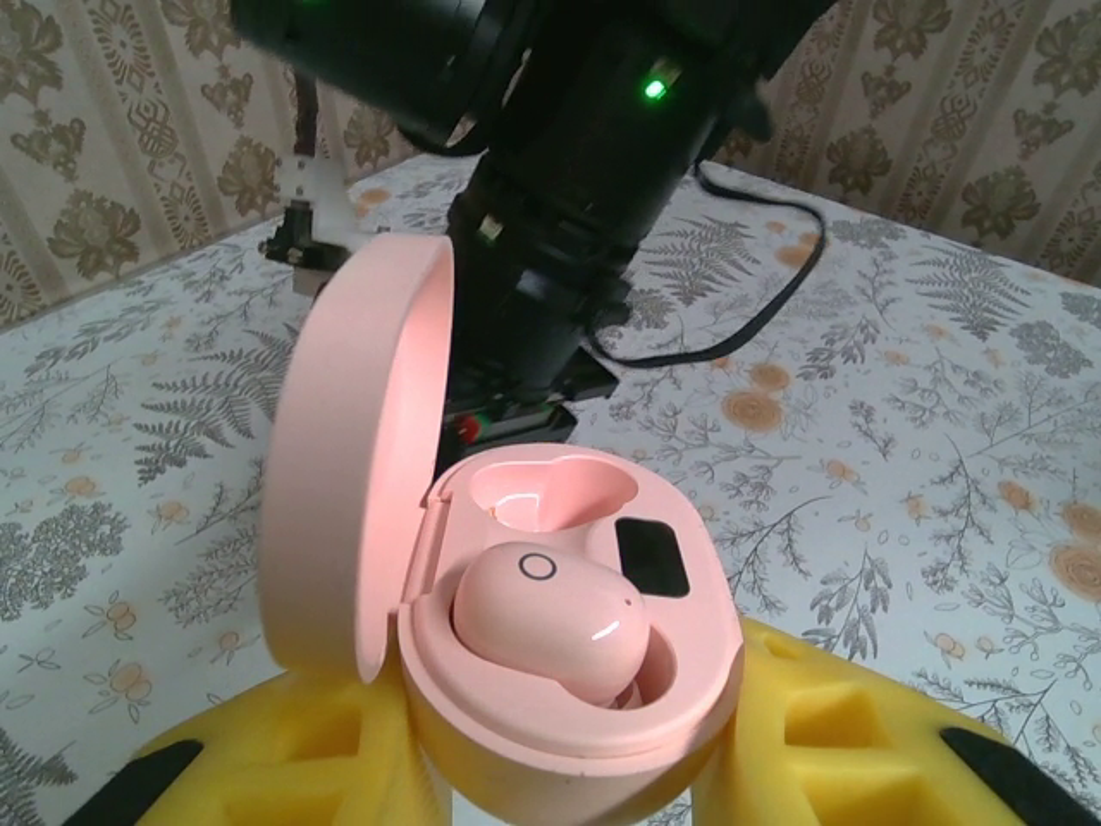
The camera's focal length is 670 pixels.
If the image were cropped to keep only x >= width / 2, would the lid be cut out?
1: yes 2: no
1
If the camera image were flipped horizontally, on which side of the lid would the pale earbud at column 544, row 611 appear, left or right?
1: left 2: right
1
Which of the pale earbud at column 544, row 611 or the lid leaves more empty space between itself and the top of the image?
1: the lid 2: the pale earbud
2
Once the picture is rotated 180 degrees, which would have the smaller top-origin y pixel value, the lid or the pale earbud at column 544, row 611?
1: the lid 2: the pale earbud
2
